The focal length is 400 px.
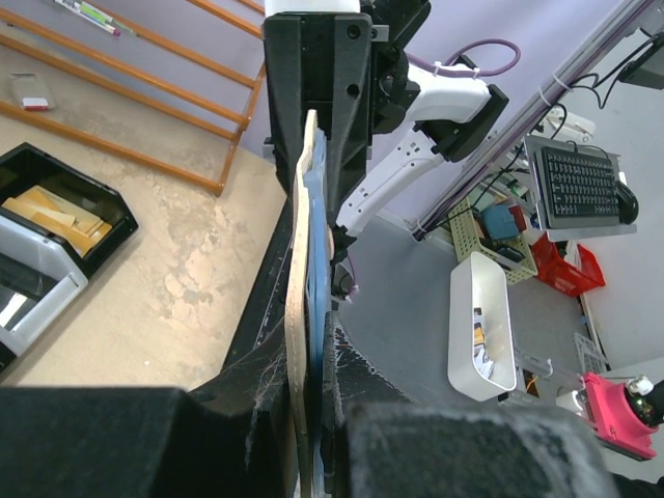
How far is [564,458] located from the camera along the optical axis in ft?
0.10

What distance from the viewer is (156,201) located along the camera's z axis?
708 millimetres

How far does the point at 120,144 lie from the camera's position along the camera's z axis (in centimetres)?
74.5

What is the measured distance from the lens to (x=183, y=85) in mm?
777

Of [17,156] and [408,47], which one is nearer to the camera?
[17,156]

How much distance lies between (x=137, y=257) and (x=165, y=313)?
0.343 feet

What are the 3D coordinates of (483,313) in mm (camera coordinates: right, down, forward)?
(339, 141, 929)

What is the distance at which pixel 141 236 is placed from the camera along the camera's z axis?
0.66 m

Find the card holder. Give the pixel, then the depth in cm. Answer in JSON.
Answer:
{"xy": [302, 239], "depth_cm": 11.1}

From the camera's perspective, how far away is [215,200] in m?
0.78

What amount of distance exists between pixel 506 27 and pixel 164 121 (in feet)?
2.25

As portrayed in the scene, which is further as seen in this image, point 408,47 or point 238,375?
point 408,47

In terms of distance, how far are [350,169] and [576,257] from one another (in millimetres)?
3468

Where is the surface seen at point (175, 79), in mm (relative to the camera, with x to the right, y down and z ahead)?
(-309, -332, 767)

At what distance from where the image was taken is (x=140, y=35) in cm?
70.4

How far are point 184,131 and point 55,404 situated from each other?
90.5 cm

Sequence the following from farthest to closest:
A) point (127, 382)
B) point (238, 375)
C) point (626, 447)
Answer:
point (626, 447) > point (127, 382) > point (238, 375)

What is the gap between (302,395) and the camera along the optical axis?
96 mm

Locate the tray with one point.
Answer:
(62,233)
